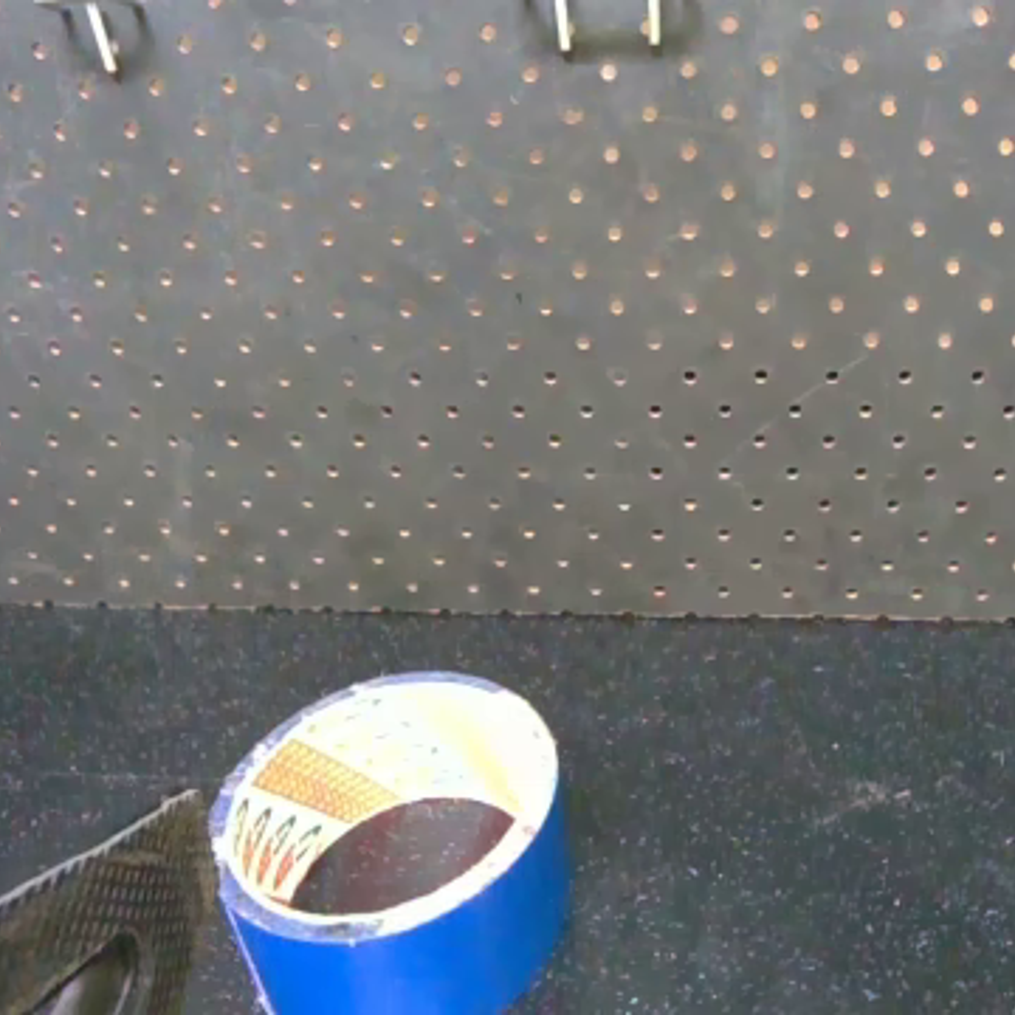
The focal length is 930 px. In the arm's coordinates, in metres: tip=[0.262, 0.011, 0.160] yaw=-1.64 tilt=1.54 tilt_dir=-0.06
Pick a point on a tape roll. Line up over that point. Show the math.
Tape roll: at (396, 844)
Spot straight below the gripper: below the picture
Gap right in the picture ≈ -0.083 m
Gap up in the picture ≈ 0.127 m
Picture right, in the arm's axes = (cos(yaw), sin(yaw)) = (cos(-1.64), sin(-1.64)) = (-0.069, -0.998)
Picture up, in the arm's axes = (-sin(yaw), cos(yaw)) = (0.998, -0.069)
Move = gap right · picture right + gap up · picture up = -0.083 · (-0.069, -0.998) + 0.127 · (0.998, -0.069) = (0.132, 0.074) m
Goal = tip + move = (0.262, 0.011) + (0.132, 0.074) = (0.394, 0.085) m
Distance to move = √(0.132² + 0.074²) = 0.151 m
Lined up before moving (within 0.02 m)? 0.151 ≥ 0.02, so no
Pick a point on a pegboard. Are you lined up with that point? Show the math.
Pegboard: at (813, 336)
Spot straight below the gripper: below the picture
Gap right in the picture ≈ 0.056 m
Gap up in the picture ≈ 0.248 m
Picture right, in the arm's axes = (cos(yaw), sin(yaw)) = (cos(-1.64), sin(-1.64)) = (-0.069, -0.998)
Picture up, in the arm's axes = (-sin(yaw), cos(yaw)) = (0.998, -0.069)
Move = gap right · picture right + gap up · picture up = 0.056 · (-0.069, -0.998) + 0.248 · (0.998, -0.069) = (0.244, -0.073) m
Goal = tip + move = (0.262, 0.011) + (0.244, -0.073) = (0.506, -0.062) m
Distance to move = √(0.244² + (-0.073)²) = 0.255 m
Lined up (within 0.02 m)? 0.255 ≥ 0.02, so no
